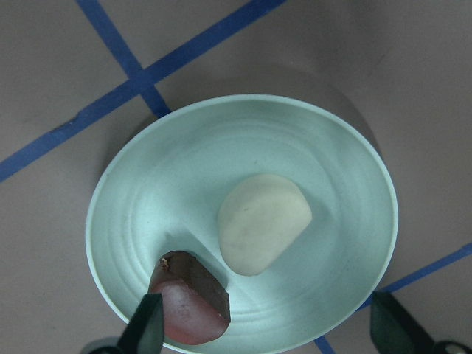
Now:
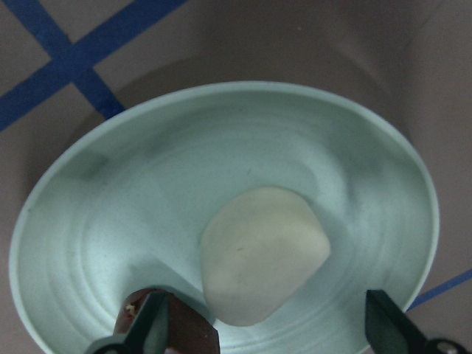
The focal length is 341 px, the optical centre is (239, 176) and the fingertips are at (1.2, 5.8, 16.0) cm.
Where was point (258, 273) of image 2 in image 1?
[259, 228]
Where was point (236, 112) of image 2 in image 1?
[247, 117]
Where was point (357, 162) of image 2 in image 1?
[334, 158]
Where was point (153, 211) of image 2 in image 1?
[185, 189]
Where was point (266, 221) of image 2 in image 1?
[265, 192]
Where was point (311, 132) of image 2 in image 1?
[300, 134]
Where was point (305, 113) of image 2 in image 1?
[295, 119]
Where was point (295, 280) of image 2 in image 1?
[285, 236]
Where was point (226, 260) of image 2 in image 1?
[235, 218]
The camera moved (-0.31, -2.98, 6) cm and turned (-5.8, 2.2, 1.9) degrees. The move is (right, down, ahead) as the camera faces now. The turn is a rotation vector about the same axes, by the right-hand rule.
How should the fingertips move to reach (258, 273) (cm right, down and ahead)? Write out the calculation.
Same point in image 1: (259, 228)
Lens distortion: small
Corrected for the turn = (259, 228) rotated by (5.8, -2.2, -1.9) degrees = (247, 193)
Parallax in y = 193 − 273 = -80 px
Pixels from centre = 193 − 176 = 17 px
Depth = (focal length × move down − pixels from centre × move ahead) ÷ parallax = (341 × (-2.98) − 17 × 6) ÷ (-80) = (-1016.18 − 102) ÷ (-80) = -1118.18 ÷ (-80) = 14.0 cm
Right of the camera = (x − centre x) × depth ÷ focal length = (258 − 239) × 14.0 ÷ 341 = 0.8 cm
Down from the camera = (y − centre y) × depth ÷ focal length = (273 − 176) × 14.0 ÷ 341 = 4.0 cm
Offset = (right, down, depth) − fingertips = (0.8, 4.0, 14.0) − (1.2, 5.8, 16.0) = (-0.4, -1.8, -2.0) cm
If I closed now, would that point be between the fingertips? no
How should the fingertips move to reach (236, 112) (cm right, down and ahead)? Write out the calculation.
Same point in image 1: (247, 117)
Lens distortion: small
Corrected for the turn = (247, 117) rotated by (5.8, -2.2, -1.9) degrees = (231, 81)
Parallax in y = 81 − 112 = -31 px
Pixels from centre = 81 − 176 = -95 px
Depth = (focal length × move down − pixels from centre × move ahead) ÷ parallax = (341 × (-2.98) − (-95) × 6) ÷ (-31) = (-1016.18 − (-570)) ÷ (-31) = -446.18 ÷ (-31) = 14.4 cm
Right of the camera = (x − centre x) × depth ÷ focal length = (236 − 239) × 14.4 ÷ 341 = -0.1 cm
Down from the camera = (y − centre y) × depth ÷ focal length = (112 − 176) × 14.4 ÷ 341 = -2.7 cm
Offset = (right, down, depth) − fingertips = (-0.1, -2.7, 14.4) − (1.2, 5.8, 16.0) = (-1.3, -8.5, -1.6) cm
If I closed now, would that point be between the fingertips? no
